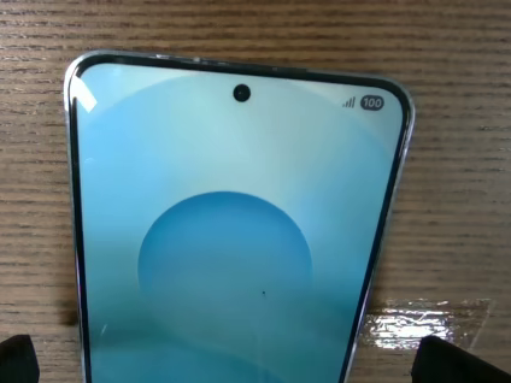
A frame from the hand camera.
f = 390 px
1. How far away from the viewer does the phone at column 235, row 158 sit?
3.3 in
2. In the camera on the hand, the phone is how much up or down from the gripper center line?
1.9 in up
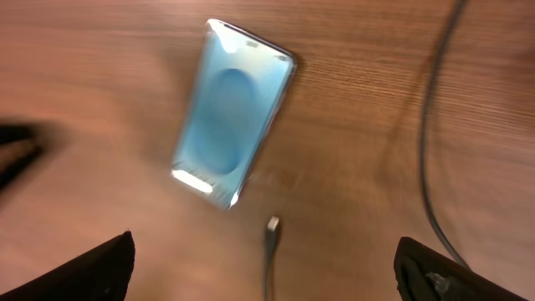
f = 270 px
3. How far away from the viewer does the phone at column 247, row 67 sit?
8.0 in
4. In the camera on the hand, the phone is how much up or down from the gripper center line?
1.7 in up
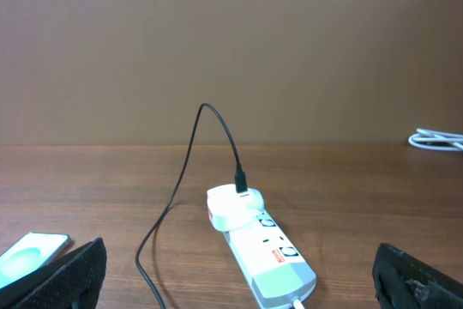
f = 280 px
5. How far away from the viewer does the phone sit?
13.9 in
